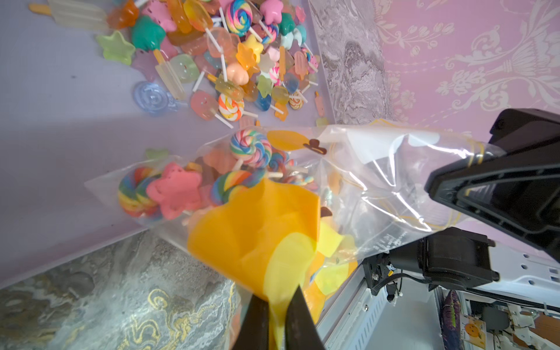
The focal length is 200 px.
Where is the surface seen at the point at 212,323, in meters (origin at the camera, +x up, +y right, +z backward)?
(-0.122, -0.056, -0.168)

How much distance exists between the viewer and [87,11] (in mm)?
129

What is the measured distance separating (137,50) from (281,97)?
14.7 centimetres

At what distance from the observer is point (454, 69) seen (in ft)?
1.671

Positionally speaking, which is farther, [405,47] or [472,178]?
[405,47]

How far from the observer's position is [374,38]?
52.3 cm

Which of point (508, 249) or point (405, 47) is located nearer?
point (508, 249)

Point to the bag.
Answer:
[364, 182]

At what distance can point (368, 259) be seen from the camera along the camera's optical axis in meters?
0.350

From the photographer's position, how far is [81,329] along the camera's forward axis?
117 millimetres

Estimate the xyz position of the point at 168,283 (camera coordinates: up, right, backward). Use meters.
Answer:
(-0.080, -0.084, -0.150)

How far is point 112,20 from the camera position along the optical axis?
132 mm

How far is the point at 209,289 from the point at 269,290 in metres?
0.126

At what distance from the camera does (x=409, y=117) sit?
60.0 centimetres

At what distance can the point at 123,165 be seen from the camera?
0.447 feet

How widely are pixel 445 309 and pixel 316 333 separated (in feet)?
3.097

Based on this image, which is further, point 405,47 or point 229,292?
point 405,47

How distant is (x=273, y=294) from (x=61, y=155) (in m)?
0.145
